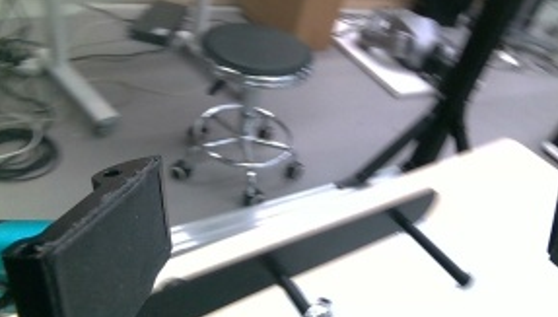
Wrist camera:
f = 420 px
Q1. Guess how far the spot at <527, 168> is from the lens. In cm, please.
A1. The spot at <527, 168> sits about 62.3 cm away.

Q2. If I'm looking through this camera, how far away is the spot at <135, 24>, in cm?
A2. The camera is 206.4 cm from the spot at <135, 24>.

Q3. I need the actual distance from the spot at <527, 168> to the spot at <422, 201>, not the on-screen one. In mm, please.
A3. Looks like 535 mm.

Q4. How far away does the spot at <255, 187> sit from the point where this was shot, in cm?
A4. 136.6 cm.

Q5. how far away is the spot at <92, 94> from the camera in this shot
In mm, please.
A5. 1491 mm or so.

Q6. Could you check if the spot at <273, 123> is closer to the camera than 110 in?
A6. yes

